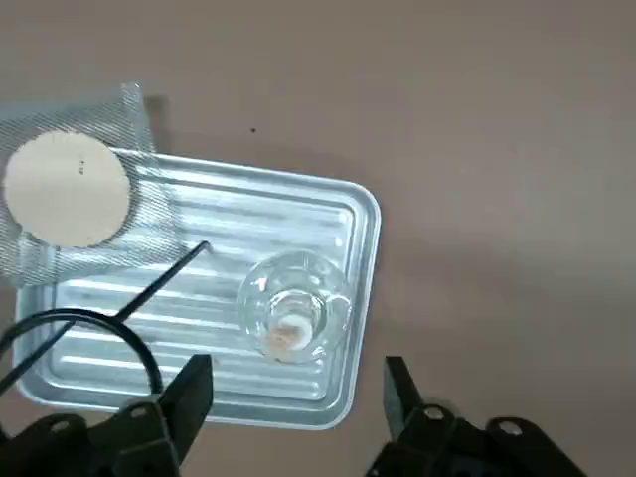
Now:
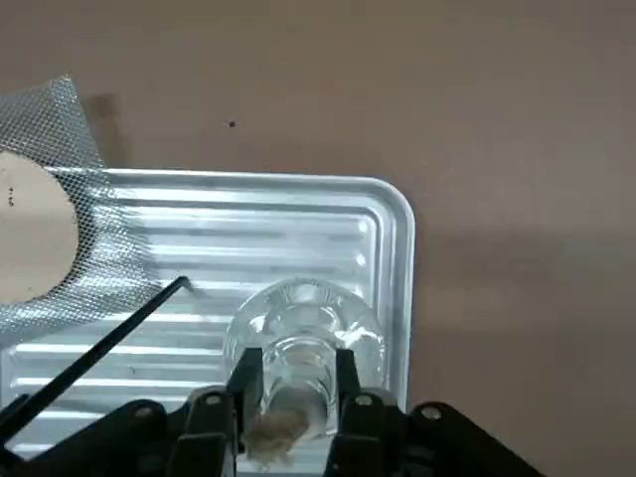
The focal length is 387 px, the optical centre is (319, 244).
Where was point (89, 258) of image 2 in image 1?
[136, 220]
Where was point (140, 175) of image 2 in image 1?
[181, 161]
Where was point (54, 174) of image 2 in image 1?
[116, 154]
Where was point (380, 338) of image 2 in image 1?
[349, 301]
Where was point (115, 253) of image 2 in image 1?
[155, 218]
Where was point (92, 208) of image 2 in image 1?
[142, 182]
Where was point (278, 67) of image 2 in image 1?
[292, 91]
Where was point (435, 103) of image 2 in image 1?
[406, 132]
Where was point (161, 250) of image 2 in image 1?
[189, 220]
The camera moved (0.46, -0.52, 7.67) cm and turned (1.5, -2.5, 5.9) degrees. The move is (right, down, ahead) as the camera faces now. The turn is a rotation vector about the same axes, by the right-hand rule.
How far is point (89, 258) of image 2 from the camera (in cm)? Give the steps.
Match in image 1: (136, 220)
Lens distortion: small
Corrected for the turn = (136, 220) rotated by (-1.5, 2.5, -5.9) degrees = (155, 248)
Shift in x = 155 − 89 = 66 px
Pixels from centre = 155 − 319 = -164 px
Depth = (focal length × move right − pixels from centre × move ahead) / shift = (387 × 0.46 − (-164) × 7.67) / 66 = (178.02 − (-1257.88)) / 66 = 1435.9 / 66 = 21.8 cm
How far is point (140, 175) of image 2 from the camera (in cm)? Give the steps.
Match in image 1: (181, 161)
Lens distortion: small
Corrected for the turn = (181, 161) rotated by (-1.5, 2.5, -5.9) degrees = (193, 186)
Shift in x = 193 − 140 = 53 px
Pixels from centre = 193 − 319 = -126 px
Depth = (focal length × move right − pixels from centre × move ahead) / shift = (387 × 0.46 − (-126) × 7.67) / 53 = (178.02 − (-966.42)) / 53 = 1144.44 / 53 = 21.6 cm
